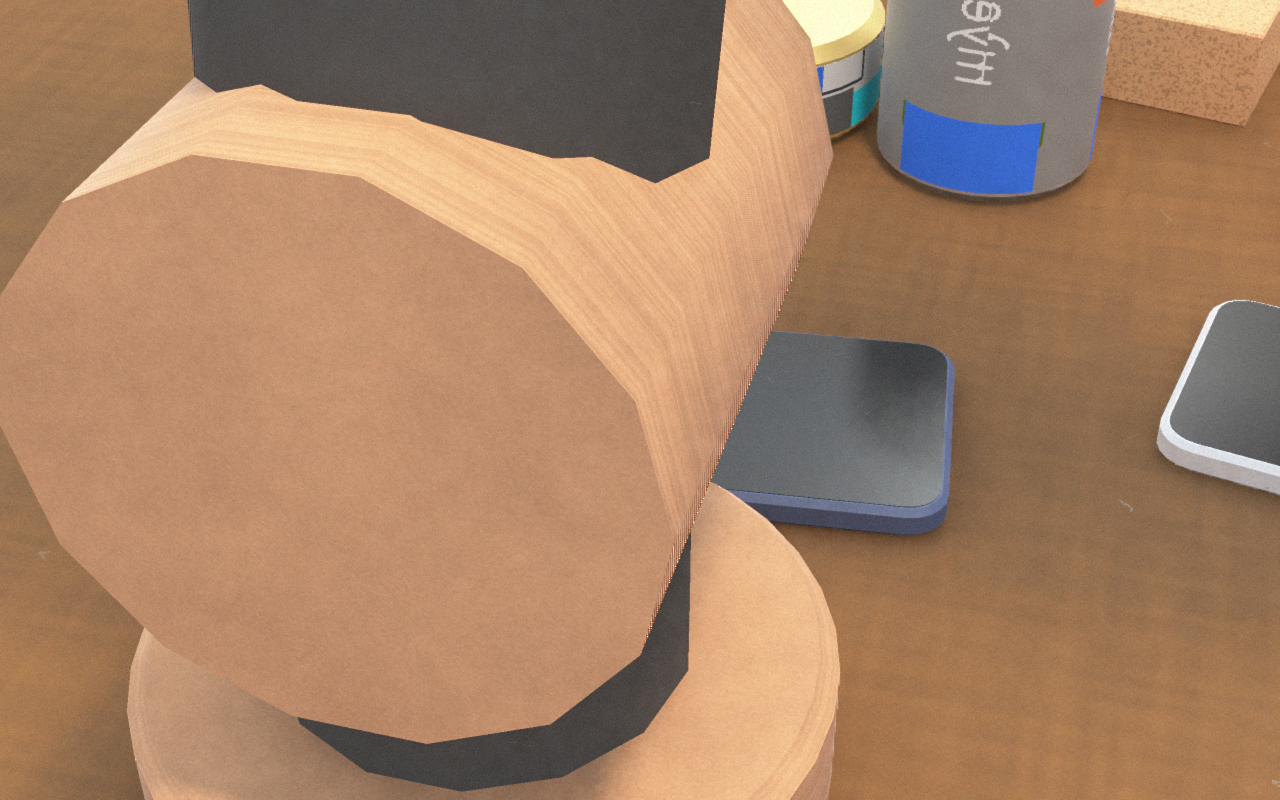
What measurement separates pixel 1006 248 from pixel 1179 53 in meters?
0.108

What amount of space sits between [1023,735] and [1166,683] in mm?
36

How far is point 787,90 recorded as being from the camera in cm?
30.8

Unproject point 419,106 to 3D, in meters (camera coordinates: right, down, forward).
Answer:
(-0.029, -0.038, 0.240)

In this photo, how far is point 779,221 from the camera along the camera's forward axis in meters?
0.301

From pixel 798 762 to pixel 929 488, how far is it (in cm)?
11.7

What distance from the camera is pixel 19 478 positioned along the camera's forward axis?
446mm

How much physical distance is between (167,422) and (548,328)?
0.064 meters

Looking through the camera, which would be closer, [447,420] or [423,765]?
[447,420]

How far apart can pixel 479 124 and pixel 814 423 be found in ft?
0.721

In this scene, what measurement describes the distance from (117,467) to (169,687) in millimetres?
82

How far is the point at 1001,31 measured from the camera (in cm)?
51.4

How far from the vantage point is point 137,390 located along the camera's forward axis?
260mm

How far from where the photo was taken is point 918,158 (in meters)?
0.548

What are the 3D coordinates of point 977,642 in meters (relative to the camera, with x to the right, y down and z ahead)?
(0.073, 0.053, 0.399)

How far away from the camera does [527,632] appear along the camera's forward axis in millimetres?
267

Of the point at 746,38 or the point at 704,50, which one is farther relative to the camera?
the point at 746,38

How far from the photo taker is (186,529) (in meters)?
0.274

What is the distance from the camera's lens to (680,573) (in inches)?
12.76

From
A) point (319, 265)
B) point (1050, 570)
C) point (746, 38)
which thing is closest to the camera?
point (319, 265)

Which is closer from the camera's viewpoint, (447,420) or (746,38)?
(447,420)

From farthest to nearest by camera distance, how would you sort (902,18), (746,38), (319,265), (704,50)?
(902,18)
(746,38)
(704,50)
(319,265)

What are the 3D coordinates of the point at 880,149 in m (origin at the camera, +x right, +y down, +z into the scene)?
(0.074, -0.077, 0.567)
